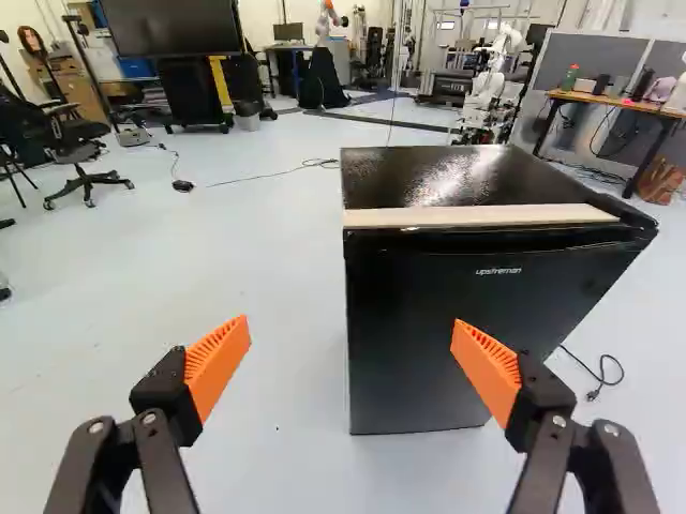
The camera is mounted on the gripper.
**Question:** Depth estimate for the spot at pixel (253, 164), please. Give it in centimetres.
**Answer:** roughly 282.1cm

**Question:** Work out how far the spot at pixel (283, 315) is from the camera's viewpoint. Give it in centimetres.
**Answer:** roughly 116.8cm

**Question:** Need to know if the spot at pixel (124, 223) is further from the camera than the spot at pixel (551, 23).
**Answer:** no

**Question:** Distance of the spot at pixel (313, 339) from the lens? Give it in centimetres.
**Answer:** roughly 106.8cm

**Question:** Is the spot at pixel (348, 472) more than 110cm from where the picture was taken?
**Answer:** no

